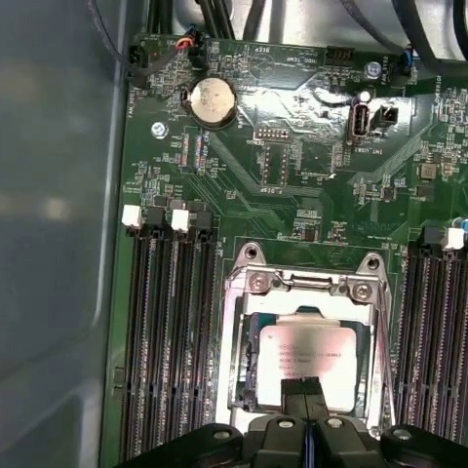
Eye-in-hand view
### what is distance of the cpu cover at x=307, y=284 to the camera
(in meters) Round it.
0.17 meters

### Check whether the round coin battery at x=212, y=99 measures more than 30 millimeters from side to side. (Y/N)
N

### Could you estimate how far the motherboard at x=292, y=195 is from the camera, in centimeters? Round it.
18 centimeters

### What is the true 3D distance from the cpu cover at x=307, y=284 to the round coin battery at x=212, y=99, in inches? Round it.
4 inches

